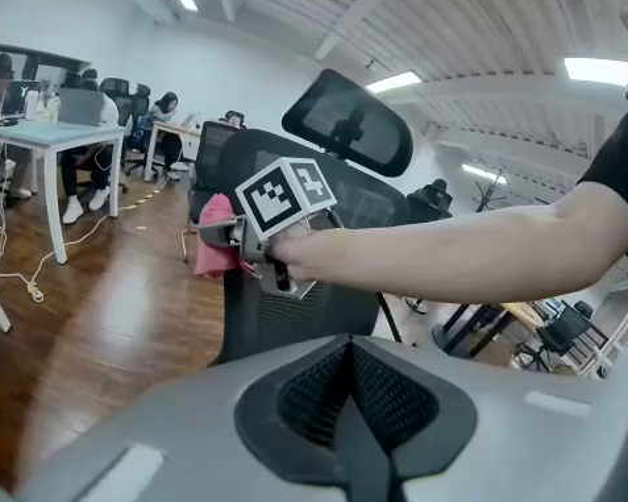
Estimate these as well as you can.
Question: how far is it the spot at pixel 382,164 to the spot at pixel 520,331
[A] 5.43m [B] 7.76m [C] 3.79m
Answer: [C] 3.79m

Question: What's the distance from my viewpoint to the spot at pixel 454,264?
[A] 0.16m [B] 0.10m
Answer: [A] 0.16m

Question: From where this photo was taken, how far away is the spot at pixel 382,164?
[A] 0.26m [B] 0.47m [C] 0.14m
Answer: [B] 0.47m

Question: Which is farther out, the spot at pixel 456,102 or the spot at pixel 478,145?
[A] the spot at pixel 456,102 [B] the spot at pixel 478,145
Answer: [B] the spot at pixel 478,145

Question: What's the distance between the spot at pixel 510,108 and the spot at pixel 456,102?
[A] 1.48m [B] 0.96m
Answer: [B] 0.96m

